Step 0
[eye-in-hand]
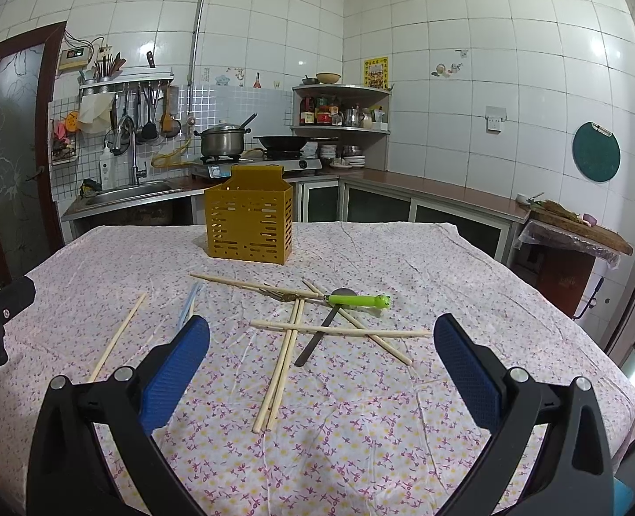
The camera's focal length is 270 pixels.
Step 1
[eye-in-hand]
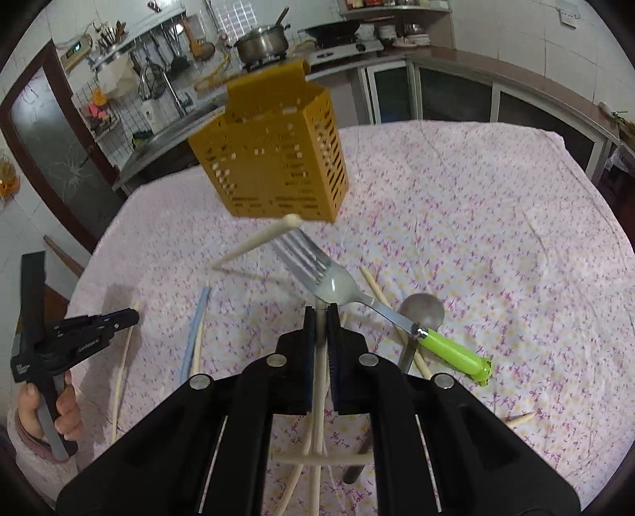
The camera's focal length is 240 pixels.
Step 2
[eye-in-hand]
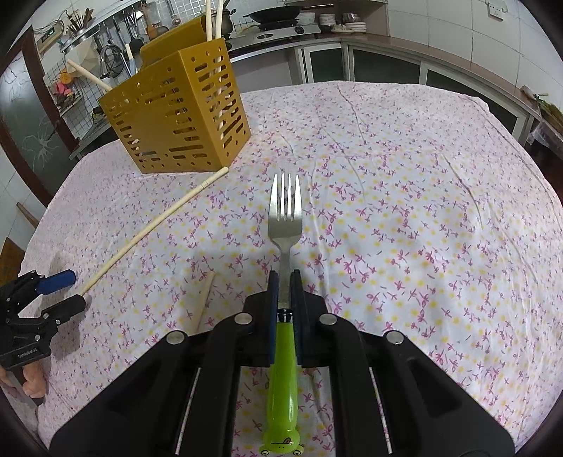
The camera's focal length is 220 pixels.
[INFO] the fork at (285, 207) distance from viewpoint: 14.1 cm
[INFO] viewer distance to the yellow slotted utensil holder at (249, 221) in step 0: 46.4 cm
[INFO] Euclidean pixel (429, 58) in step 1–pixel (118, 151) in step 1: 180.9 cm
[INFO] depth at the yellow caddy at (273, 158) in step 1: 22.6 cm
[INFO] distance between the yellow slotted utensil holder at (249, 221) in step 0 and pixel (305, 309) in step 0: 19.5 cm
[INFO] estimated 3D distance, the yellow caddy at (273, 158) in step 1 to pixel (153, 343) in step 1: 25.1 cm
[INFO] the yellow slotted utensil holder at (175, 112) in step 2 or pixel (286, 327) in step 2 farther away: the yellow slotted utensil holder at (175, 112) in step 2
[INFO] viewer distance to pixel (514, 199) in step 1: 22.1 cm
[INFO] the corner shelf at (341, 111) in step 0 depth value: 192.6 cm
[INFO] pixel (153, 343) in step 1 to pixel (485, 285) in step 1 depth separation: 5.0 cm
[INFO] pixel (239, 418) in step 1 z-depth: 5.1 cm
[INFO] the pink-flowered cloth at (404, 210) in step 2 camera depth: 14.5 cm
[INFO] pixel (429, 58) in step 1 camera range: 81.6 cm
